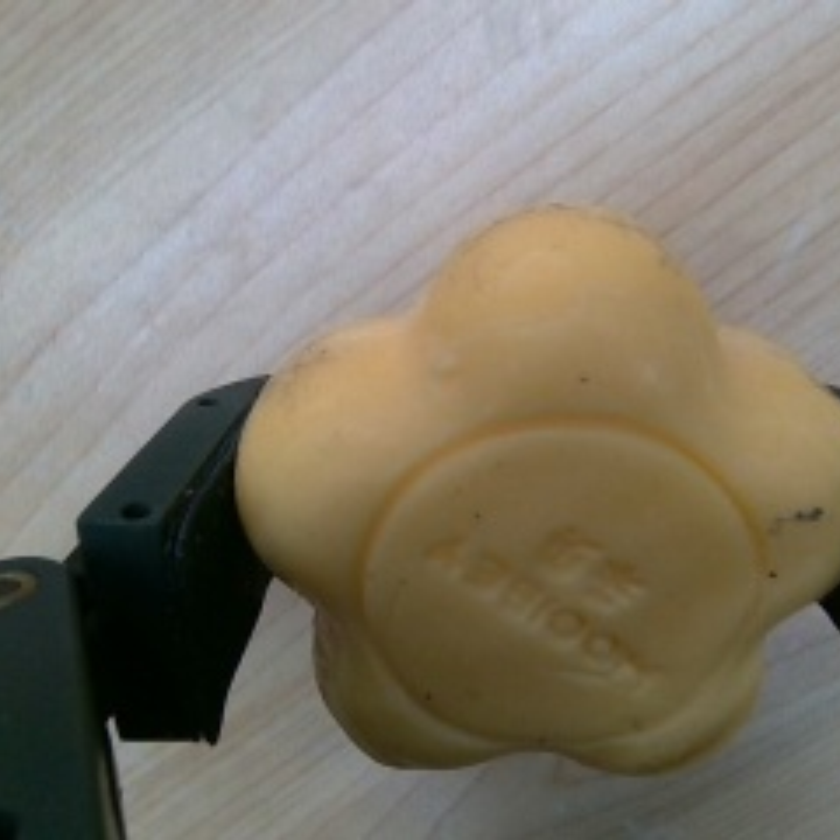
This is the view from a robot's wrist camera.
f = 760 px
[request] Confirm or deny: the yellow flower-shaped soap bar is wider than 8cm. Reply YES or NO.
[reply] NO
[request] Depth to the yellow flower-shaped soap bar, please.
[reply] Its depth is about 5.9cm.
